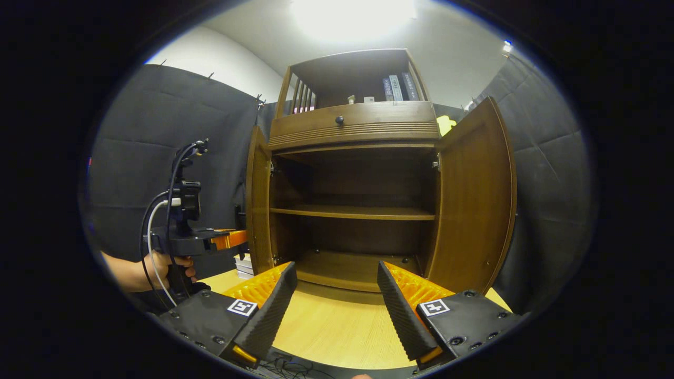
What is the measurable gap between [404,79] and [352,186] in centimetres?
61.0

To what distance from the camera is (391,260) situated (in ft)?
2.273

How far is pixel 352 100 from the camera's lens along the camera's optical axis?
71.3 cm

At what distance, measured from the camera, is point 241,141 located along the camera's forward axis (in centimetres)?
105.3

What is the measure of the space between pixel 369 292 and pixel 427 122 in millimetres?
671

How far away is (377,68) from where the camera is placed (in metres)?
0.582

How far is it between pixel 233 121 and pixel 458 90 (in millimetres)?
2037

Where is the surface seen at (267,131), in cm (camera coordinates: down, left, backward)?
(-55.3, 56.0, -116.5)

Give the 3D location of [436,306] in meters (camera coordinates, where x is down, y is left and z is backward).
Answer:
(0.067, -0.051, -0.058)

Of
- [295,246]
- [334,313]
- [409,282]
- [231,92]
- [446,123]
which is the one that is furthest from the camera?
[446,123]

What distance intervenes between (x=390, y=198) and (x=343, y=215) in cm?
33.6

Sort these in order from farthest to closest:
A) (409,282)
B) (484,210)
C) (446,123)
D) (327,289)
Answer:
(446,123), (327,289), (484,210), (409,282)

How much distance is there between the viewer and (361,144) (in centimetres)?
44.5

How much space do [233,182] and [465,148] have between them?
47.92 inches

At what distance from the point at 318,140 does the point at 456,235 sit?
1.482 ft

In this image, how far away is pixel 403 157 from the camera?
591mm

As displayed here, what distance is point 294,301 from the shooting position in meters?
0.463

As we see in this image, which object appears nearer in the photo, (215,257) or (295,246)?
(295,246)

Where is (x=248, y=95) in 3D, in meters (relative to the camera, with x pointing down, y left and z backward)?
(-0.943, 0.758, -1.051)

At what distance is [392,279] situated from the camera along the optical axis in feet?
0.346

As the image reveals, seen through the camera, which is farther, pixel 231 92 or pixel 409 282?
pixel 231 92

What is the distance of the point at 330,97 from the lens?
849mm

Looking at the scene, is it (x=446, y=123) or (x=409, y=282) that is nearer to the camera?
(x=409, y=282)
